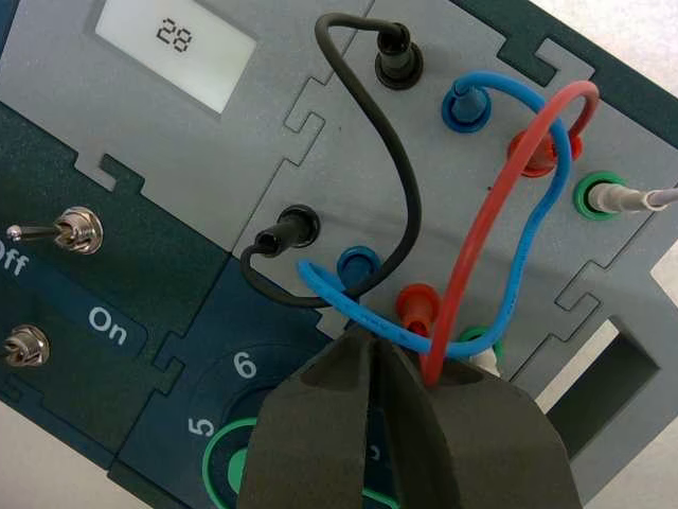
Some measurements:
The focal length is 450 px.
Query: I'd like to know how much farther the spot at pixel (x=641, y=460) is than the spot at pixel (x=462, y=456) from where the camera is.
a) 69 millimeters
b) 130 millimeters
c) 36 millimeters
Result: b
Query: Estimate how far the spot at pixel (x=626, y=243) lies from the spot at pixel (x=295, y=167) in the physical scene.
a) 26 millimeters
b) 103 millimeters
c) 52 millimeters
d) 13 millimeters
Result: b
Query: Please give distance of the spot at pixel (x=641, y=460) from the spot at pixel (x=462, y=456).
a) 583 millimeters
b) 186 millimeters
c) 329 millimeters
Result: b
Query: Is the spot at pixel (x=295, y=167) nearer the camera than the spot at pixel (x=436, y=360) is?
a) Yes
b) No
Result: b
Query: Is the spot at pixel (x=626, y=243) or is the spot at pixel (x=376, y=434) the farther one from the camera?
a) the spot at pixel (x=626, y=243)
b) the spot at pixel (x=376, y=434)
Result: b
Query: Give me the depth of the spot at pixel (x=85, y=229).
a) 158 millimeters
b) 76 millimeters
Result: a
